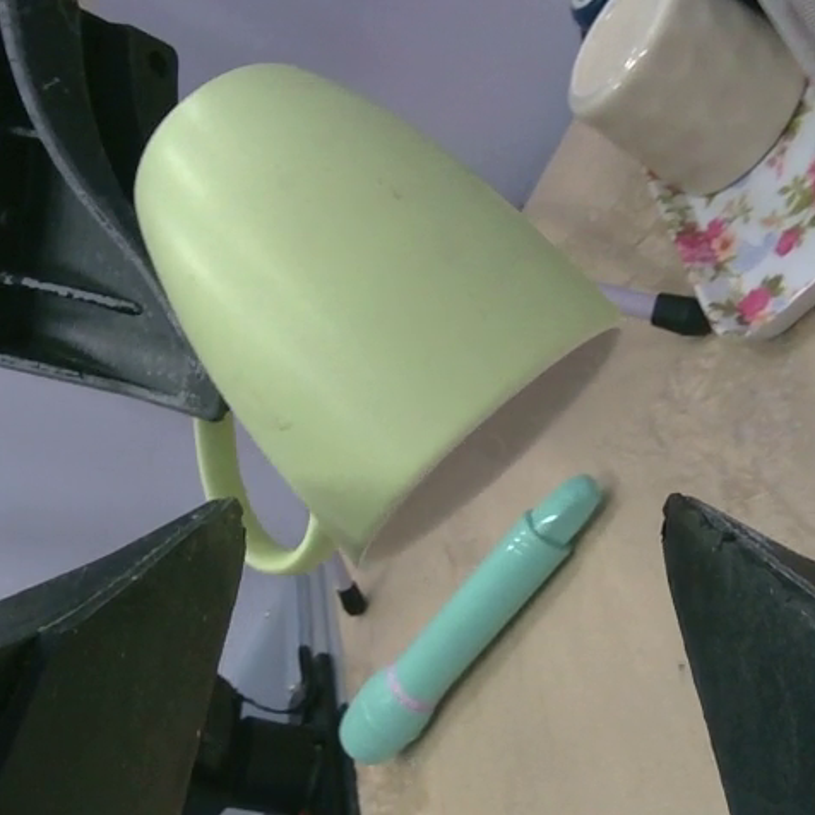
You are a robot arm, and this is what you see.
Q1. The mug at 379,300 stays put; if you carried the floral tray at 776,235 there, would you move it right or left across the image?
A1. Left

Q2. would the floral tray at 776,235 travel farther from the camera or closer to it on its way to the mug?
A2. Closer

